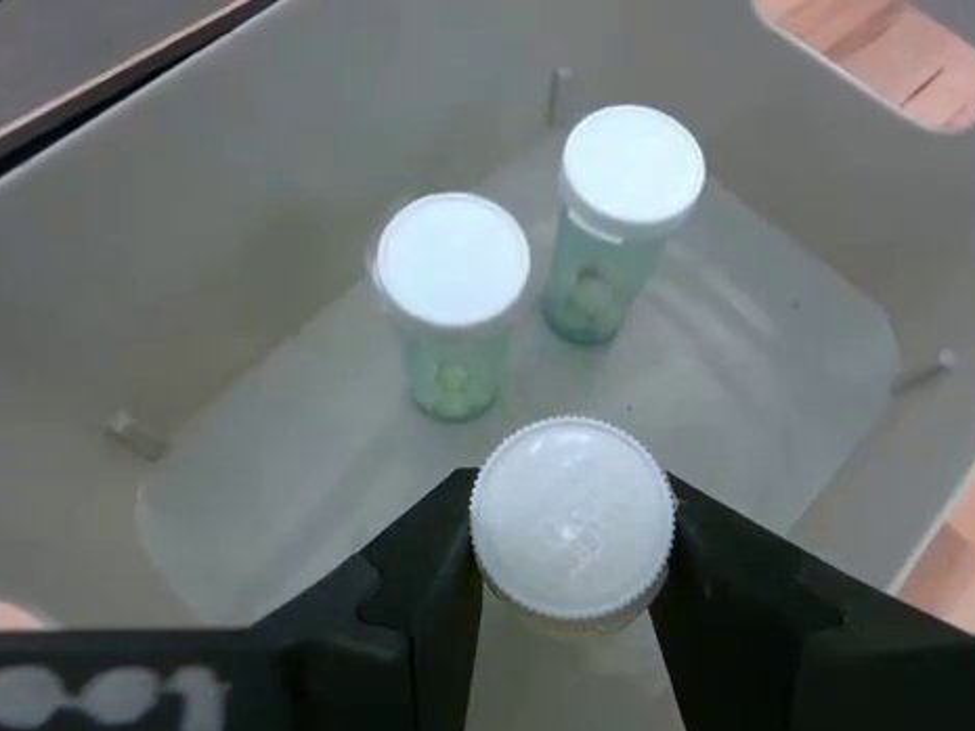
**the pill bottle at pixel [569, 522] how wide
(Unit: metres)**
The real width of the pill bottle at pixel [569, 522] is roughly 0.026 metres.

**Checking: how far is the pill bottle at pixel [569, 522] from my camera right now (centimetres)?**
The camera is separated from the pill bottle at pixel [569, 522] by 8.8 centimetres.

